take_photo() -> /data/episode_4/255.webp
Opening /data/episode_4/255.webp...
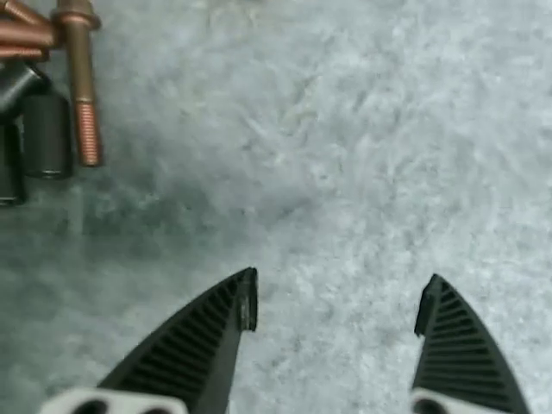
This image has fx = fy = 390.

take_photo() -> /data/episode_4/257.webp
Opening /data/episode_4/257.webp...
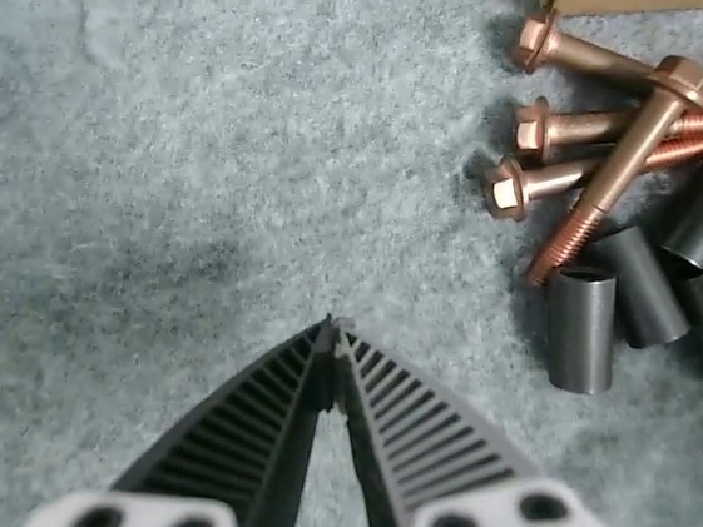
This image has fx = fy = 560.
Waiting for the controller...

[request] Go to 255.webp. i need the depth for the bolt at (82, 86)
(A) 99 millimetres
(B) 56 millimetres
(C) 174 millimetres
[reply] (C) 174 millimetres
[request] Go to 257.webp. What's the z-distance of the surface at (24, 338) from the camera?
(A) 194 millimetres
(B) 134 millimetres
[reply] (A) 194 millimetres
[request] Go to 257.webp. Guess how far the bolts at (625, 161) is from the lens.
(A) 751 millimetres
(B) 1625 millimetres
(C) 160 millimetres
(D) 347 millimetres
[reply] (C) 160 millimetres
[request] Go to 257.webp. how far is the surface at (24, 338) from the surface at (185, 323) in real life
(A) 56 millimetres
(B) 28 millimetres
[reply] (A) 56 millimetres
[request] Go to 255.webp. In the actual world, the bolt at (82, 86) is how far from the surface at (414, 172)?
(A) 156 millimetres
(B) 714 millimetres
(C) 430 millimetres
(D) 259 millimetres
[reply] (A) 156 millimetres
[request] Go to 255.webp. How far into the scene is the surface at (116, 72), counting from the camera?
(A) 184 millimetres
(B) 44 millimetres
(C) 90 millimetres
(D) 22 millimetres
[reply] (A) 184 millimetres
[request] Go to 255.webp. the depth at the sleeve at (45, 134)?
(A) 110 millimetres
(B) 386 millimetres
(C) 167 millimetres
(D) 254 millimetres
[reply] (C) 167 millimetres
